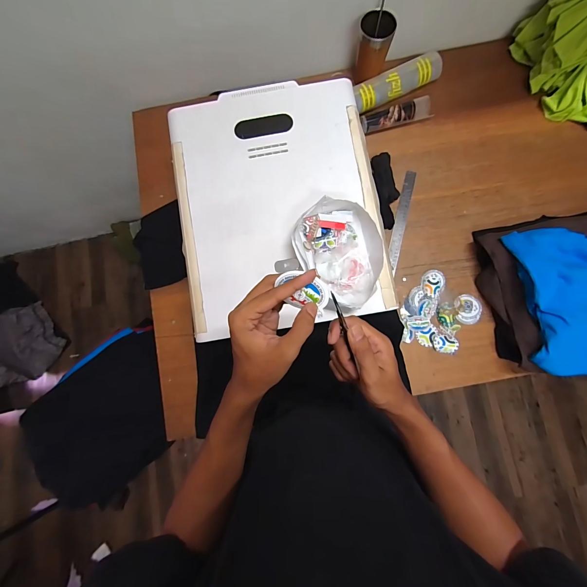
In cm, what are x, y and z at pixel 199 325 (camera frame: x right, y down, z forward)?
(-18.3, 6.3, 56.5)

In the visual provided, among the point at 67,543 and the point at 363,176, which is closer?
the point at 363,176

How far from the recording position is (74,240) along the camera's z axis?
5.426ft

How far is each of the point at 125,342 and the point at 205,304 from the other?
1.960 feet

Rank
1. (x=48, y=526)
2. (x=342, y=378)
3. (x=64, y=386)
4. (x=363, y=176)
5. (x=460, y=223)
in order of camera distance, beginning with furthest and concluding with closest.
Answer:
1. (x=48, y=526)
2. (x=64, y=386)
3. (x=460, y=223)
4. (x=363, y=176)
5. (x=342, y=378)

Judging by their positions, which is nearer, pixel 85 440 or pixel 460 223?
pixel 460 223

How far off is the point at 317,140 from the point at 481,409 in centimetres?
149.4

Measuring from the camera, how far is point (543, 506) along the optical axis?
4.538 ft

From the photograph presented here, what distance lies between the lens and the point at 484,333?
70.8 cm

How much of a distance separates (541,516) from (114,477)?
188.8 cm

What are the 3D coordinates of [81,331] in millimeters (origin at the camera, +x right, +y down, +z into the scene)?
(-1128, 203, 1539)

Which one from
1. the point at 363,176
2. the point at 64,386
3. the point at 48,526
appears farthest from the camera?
the point at 48,526

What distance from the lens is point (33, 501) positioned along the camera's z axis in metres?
1.45

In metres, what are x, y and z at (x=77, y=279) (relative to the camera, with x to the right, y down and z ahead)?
(-1.175, -0.078, 1.574)

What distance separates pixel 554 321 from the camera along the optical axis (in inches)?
23.62

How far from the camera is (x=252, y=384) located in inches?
12.07

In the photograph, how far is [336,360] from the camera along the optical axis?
1.192ft

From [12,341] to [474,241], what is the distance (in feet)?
7.07

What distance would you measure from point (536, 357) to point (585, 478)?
1422mm

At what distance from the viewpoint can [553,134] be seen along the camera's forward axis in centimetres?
76.2

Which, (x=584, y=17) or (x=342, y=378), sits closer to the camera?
(x=342, y=378)

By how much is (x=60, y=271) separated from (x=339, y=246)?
169.8 centimetres

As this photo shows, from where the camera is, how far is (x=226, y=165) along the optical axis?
0.60 meters
